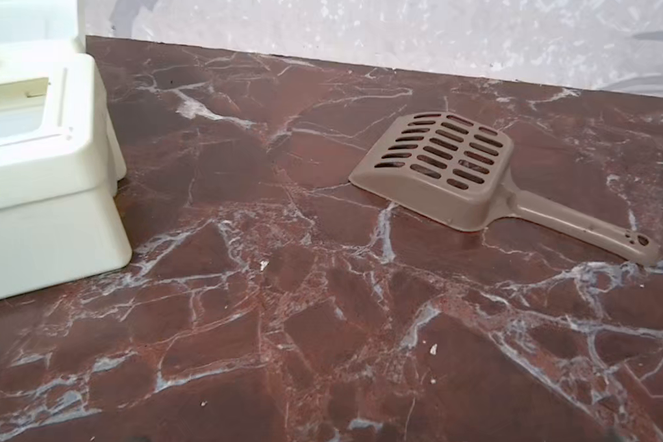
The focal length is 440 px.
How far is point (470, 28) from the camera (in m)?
0.42
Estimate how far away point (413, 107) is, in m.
0.38
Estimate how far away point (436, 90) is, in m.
0.40
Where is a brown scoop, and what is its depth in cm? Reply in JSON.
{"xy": [435, 165], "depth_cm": 29.0}
